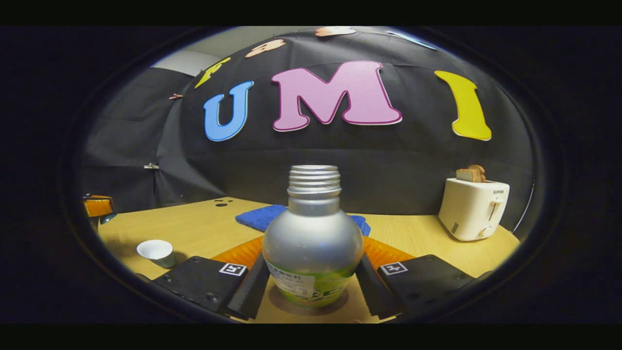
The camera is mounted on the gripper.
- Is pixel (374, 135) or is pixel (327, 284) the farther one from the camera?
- pixel (374, 135)
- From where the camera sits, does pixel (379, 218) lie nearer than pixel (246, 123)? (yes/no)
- yes
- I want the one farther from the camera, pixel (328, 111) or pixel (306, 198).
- pixel (328, 111)
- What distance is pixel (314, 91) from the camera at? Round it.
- 39 cm
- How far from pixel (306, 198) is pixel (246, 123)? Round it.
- 53 cm
